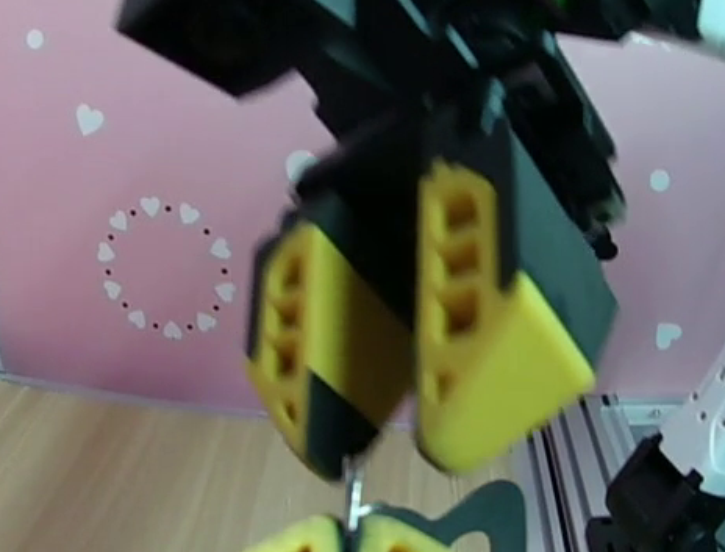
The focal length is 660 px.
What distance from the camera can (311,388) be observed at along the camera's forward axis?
0.500ft

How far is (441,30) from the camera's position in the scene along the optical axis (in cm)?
17.7

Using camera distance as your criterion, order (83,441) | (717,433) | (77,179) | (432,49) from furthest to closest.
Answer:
1. (77,179)
2. (83,441)
3. (717,433)
4. (432,49)

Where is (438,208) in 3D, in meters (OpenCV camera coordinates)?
(0.017, -0.015, 0.146)

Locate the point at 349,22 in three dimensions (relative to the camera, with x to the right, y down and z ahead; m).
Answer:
(-0.003, -0.055, 0.136)

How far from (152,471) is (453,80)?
52.6 cm

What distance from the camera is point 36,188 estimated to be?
697 mm

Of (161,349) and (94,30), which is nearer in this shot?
(94,30)

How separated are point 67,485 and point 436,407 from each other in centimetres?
54.7

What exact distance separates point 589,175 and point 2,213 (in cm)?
74.3

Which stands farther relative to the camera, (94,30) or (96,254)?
(96,254)

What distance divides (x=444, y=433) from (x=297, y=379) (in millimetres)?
45

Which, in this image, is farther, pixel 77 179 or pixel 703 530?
pixel 77 179

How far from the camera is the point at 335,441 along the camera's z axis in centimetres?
15.2

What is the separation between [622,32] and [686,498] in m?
0.309

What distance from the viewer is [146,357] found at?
30.14 inches

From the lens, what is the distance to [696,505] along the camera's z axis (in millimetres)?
373

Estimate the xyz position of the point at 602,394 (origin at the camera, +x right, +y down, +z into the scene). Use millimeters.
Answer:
(287, 146, 740)

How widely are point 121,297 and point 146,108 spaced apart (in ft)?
0.747

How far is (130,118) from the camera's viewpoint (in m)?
0.659

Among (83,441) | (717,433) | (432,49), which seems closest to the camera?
(432,49)

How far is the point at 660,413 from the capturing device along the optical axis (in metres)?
0.709

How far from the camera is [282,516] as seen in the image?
1.784 feet
